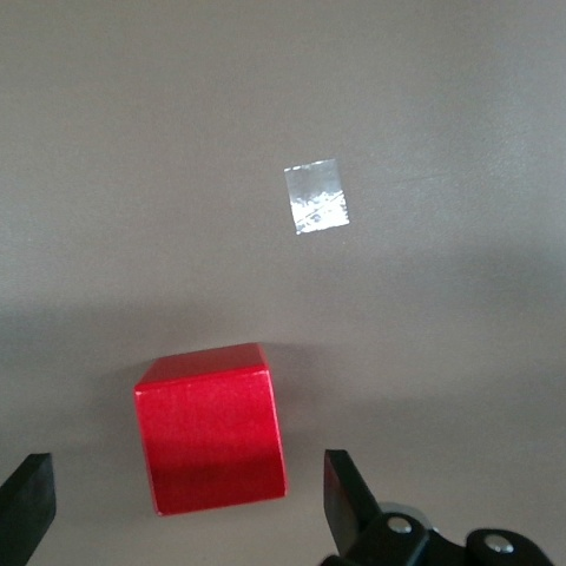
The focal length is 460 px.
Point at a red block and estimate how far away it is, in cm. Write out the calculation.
Position in the image: (211, 426)
Opposite edges: (141, 441), (277, 418)
Apparent size = √((277 - 141)² + (441 - 418)²) = 138 px
Actual size ≈ 4.9 cm
Depth = focal length × actual size / apparent size = 460 × 4.9 / 138 = 16.3 cm
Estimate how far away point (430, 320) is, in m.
0.205
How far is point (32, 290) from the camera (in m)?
0.206
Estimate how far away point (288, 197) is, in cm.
20.3
